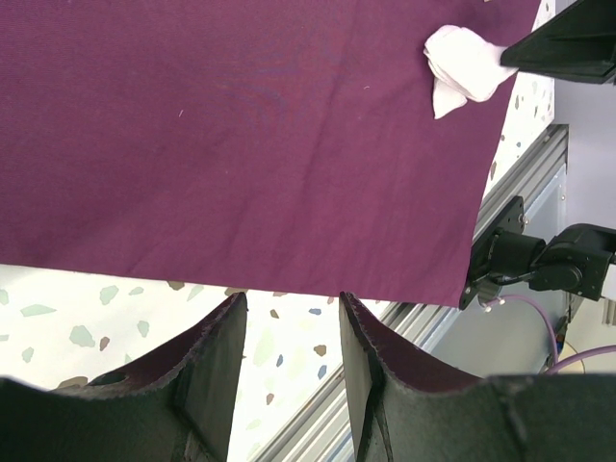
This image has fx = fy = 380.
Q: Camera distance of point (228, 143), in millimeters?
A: ~244mm
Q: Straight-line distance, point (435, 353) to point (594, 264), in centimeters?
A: ~21.7cm
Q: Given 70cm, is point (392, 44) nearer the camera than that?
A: Yes
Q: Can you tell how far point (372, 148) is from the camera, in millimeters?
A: ~335mm
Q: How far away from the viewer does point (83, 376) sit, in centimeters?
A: ~21.9cm
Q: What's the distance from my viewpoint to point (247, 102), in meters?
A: ~0.247m
